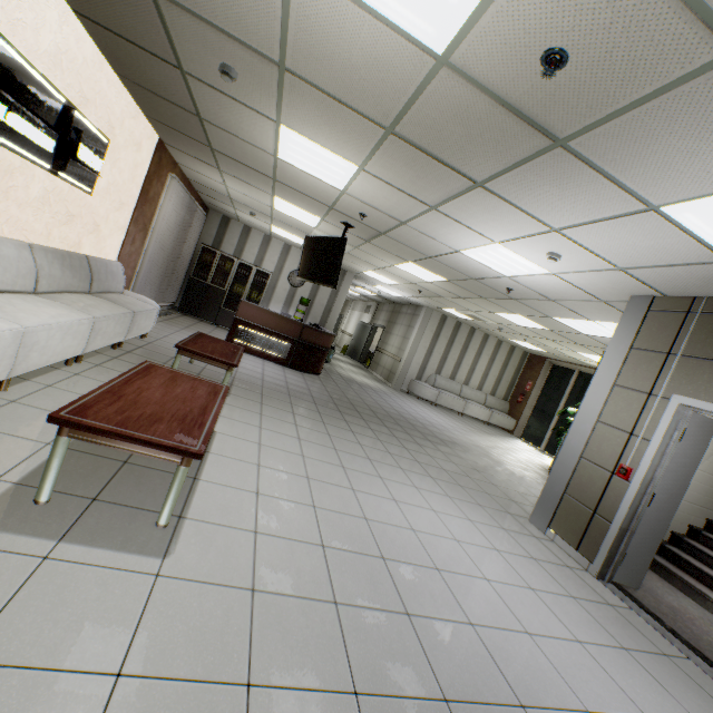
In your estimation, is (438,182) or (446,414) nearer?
(438,182)

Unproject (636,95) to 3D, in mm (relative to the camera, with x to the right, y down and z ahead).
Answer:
(1523, -1420, 1938)

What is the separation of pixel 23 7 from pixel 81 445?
3.51 metres

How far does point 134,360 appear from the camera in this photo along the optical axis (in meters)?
4.95

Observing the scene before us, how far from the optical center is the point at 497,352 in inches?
561

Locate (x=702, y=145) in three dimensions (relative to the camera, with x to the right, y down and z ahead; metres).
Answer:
(2.02, -1.23, 2.08)

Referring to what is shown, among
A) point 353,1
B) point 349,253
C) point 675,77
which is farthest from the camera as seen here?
point 349,253

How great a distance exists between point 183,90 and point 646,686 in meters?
6.75

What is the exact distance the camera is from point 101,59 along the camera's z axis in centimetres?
395

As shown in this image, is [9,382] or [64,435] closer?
[64,435]

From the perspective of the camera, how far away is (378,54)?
2.37 m

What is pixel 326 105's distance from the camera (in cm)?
317

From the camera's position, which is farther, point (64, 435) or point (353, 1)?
point (353, 1)

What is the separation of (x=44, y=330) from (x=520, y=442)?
521 inches

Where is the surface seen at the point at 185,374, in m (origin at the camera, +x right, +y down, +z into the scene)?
(-1.63, 0.18, 3.41)

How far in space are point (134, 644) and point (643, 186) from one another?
4031 mm

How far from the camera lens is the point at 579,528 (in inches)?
167

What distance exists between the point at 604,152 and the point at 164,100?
4897mm

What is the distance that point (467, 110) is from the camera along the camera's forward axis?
101 inches

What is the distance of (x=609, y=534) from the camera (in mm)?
3916

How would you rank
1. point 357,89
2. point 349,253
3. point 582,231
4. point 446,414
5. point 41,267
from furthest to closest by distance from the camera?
1. point 446,414
2. point 349,253
3. point 41,267
4. point 582,231
5. point 357,89

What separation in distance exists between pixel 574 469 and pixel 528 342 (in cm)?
822

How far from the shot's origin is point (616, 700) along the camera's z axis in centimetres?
224
